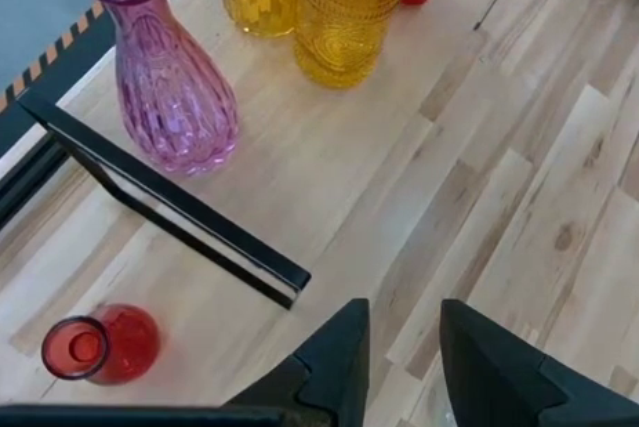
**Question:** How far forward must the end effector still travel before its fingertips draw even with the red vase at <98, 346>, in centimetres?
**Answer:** 17.2 cm

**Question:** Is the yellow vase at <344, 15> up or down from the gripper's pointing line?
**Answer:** up

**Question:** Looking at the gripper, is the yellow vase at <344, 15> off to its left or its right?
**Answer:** left

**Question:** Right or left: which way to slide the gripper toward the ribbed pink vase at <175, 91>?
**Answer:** left

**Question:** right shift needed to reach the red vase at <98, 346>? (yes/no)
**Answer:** no

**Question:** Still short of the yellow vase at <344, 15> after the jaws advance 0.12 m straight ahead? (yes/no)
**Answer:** yes

